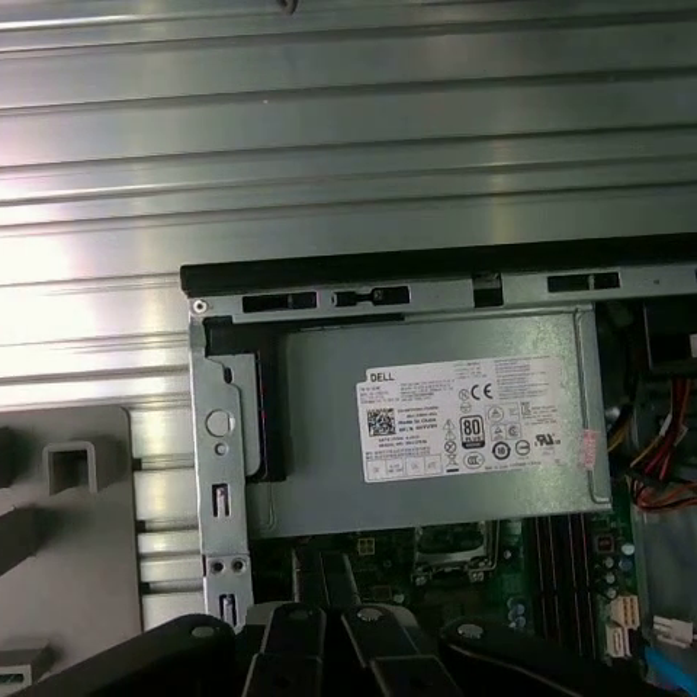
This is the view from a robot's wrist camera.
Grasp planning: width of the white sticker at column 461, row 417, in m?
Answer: About 0.042 meters
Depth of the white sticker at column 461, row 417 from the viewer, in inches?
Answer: About 8.5 inches
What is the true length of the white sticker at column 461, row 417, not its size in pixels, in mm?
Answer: About 77 millimeters
